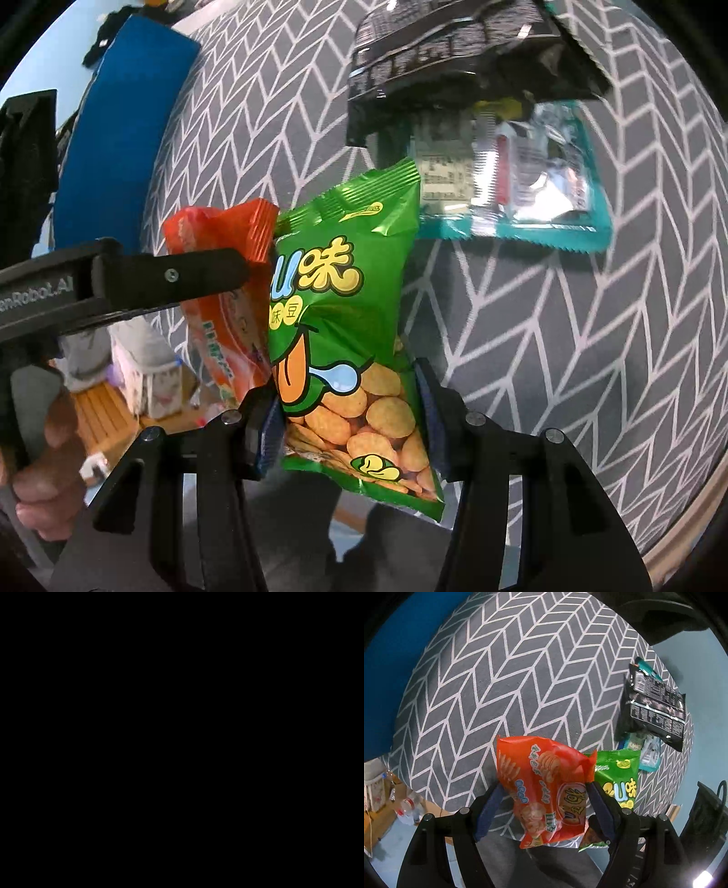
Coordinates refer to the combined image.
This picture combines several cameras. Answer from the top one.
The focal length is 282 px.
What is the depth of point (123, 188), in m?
0.216
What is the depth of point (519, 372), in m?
0.107
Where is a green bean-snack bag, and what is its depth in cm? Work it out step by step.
Position in the image: (345, 318)
Edge pixels: (270, 349), (400, 340)
Apparent size = √((400 - 270)² + (349 - 340)²) = 130 px
True size ≈ 4.5 cm
Depth = focal length × true size / apparent size = 282 × 4.5 / 130 = 9.8 cm
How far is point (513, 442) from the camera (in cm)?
6.7
